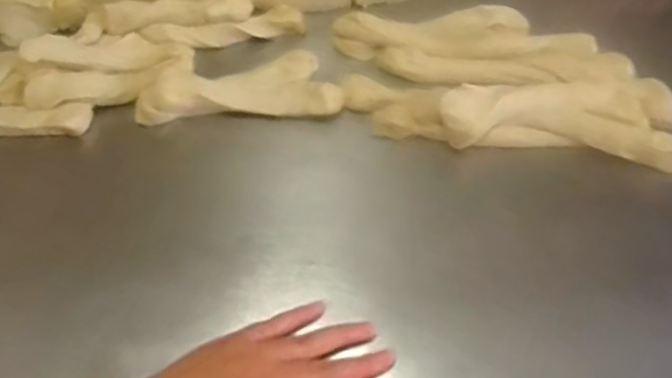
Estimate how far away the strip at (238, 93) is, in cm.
56.9
